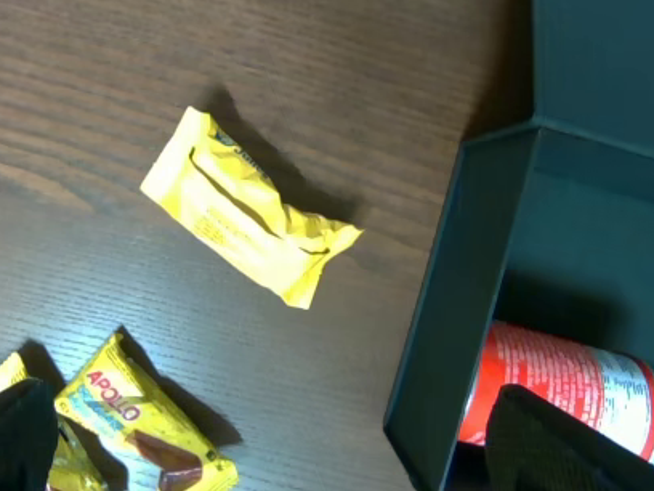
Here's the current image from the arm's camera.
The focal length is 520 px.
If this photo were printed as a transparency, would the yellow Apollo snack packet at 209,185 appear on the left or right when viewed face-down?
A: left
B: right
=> B
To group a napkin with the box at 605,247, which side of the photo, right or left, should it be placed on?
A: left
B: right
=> B
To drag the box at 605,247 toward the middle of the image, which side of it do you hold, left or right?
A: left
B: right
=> A
